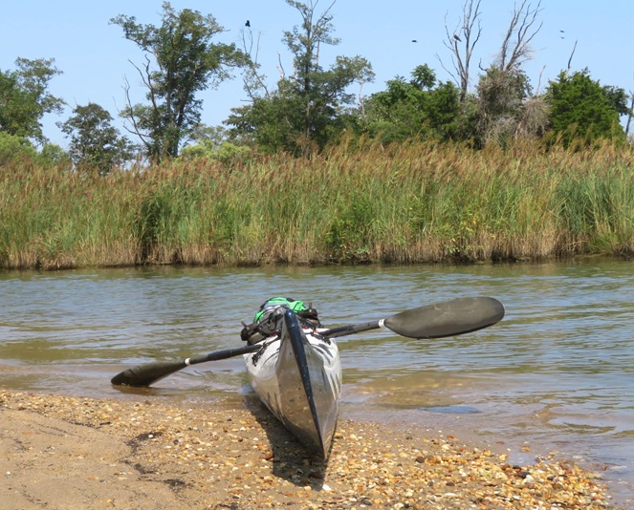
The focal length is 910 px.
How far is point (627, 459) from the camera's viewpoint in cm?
501

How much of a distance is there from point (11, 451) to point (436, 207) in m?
12.0

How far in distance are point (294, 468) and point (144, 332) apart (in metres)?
5.49

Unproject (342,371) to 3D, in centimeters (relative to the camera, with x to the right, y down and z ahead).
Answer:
(22, 99, 772)

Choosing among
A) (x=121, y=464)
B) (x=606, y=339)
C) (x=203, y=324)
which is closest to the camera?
(x=121, y=464)

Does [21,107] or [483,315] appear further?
[21,107]

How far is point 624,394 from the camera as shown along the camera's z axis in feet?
21.3

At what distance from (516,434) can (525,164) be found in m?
12.0

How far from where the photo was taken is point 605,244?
16.1 meters

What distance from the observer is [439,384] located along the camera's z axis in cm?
713

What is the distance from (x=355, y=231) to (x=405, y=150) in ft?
7.66

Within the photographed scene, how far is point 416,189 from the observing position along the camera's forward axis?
643 inches

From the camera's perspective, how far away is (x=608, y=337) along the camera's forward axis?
29.1 feet

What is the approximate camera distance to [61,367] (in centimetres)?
809

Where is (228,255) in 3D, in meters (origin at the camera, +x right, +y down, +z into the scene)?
(-1.64, 0.01, 16.76)

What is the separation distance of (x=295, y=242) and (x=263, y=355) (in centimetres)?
1038

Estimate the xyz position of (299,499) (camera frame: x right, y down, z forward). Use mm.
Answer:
(-82, 1158, 4293)

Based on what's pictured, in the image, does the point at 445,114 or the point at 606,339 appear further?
the point at 445,114

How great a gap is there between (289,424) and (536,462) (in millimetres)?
1396

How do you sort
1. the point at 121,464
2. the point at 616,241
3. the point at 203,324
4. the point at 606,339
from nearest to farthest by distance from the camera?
the point at 121,464, the point at 606,339, the point at 203,324, the point at 616,241

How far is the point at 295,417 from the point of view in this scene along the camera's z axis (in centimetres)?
503

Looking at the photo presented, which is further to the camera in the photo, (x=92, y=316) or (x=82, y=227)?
(x=82, y=227)

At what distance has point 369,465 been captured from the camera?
4.87 metres
